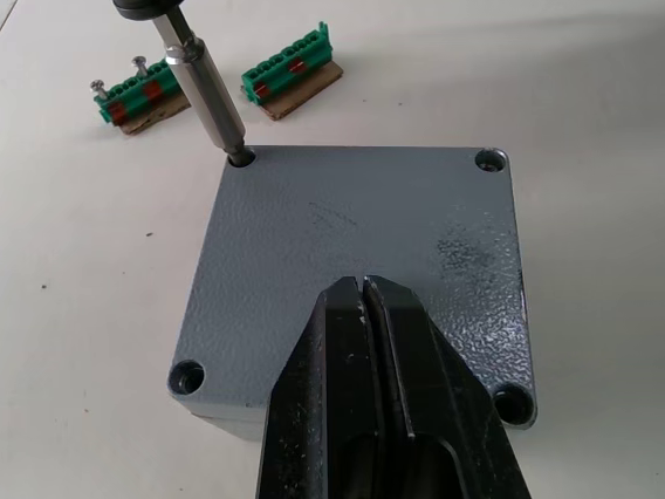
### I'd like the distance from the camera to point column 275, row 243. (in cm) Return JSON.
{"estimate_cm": 11.3}

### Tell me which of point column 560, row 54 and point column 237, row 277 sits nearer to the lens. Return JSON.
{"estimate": "point column 237, row 277"}

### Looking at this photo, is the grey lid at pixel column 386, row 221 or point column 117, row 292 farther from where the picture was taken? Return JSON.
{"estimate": "point column 117, row 292"}

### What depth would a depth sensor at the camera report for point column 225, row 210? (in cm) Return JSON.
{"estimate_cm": 12.2}

